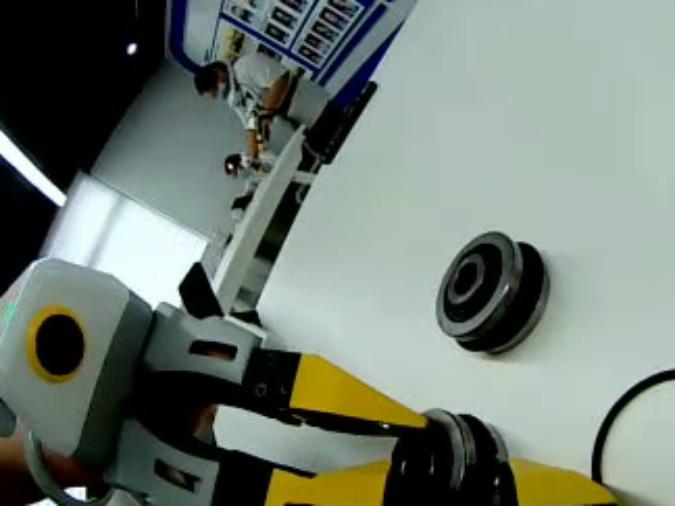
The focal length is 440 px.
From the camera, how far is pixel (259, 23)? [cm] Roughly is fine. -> 326 cm
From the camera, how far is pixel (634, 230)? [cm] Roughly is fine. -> 11 cm
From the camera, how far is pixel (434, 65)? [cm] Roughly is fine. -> 43 cm
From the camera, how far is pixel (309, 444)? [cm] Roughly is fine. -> 26 cm
